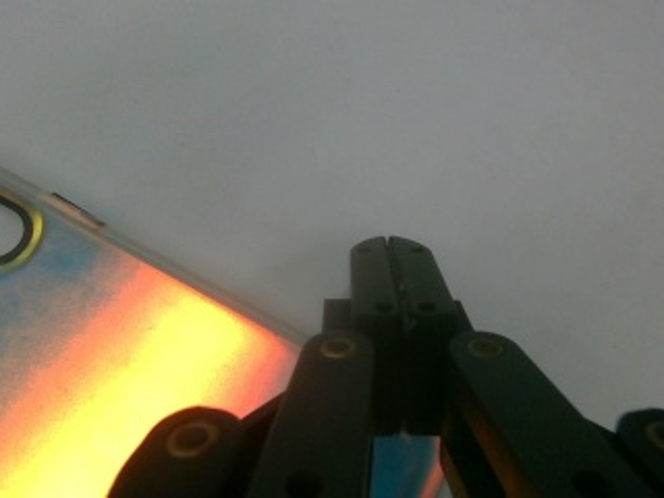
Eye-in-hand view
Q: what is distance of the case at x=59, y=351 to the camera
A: 10.3cm from the camera.
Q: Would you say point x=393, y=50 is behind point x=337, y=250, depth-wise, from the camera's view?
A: Yes
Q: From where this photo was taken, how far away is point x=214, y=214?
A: I'd say 11.6cm.
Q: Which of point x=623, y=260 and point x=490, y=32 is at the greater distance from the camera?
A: point x=490, y=32
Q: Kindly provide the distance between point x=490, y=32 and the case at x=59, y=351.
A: Estimated: 15.0cm.
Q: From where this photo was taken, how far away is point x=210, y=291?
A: Close to 11.0cm.
